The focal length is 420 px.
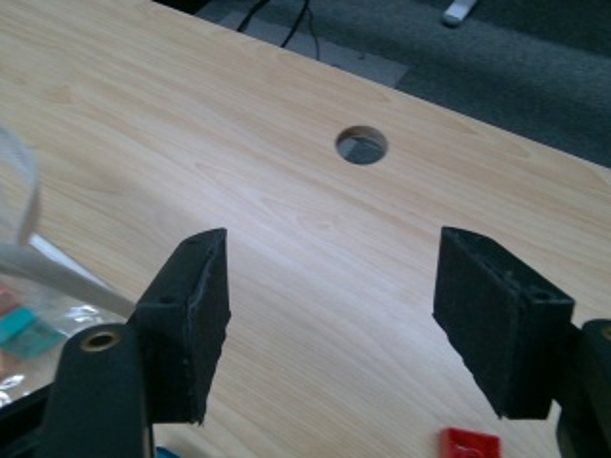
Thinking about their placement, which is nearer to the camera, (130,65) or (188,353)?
(188,353)

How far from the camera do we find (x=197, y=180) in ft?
1.236

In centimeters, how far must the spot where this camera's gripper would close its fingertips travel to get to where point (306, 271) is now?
21.9

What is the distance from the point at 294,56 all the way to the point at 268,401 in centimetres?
36.0

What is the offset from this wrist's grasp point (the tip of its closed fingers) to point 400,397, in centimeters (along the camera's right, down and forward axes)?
(5.8, 10.6, 17.0)

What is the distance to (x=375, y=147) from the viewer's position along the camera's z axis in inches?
15.82

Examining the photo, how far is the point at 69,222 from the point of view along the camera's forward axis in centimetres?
35.6

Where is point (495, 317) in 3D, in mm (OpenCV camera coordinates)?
(35, 17, 78)

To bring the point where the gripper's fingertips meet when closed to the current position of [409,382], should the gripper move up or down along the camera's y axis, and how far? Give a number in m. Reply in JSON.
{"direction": "down", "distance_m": 0.098}

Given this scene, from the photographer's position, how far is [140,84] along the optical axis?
0.442 metres

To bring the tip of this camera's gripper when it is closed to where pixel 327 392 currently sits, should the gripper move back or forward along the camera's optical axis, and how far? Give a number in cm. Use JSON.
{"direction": "forward", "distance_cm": 17.2}

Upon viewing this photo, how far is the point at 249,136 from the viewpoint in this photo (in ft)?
1.320

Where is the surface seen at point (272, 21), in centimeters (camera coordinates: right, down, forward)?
(-12.5, -77.4, 154.2)

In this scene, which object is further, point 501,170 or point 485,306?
point 501,170

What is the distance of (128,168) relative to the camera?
0.385 meters

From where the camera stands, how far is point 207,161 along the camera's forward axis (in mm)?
388

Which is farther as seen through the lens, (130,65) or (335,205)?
(130,65)

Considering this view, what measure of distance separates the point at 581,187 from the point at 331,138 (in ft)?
0.742

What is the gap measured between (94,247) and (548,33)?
1690 mm

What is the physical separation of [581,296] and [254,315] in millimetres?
248

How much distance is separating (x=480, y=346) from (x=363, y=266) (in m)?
0.249

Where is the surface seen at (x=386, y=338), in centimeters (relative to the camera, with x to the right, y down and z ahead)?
(5.9, 8.0, 30.3)

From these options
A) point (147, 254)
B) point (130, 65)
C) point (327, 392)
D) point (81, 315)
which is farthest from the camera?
point (130, 65)

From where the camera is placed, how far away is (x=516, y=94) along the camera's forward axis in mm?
1326

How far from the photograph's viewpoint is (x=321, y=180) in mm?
375

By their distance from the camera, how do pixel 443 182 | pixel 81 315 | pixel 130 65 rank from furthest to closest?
pixel 130 65 → pixel 443 182 → pixel 81 315

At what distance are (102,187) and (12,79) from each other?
0.673 ft
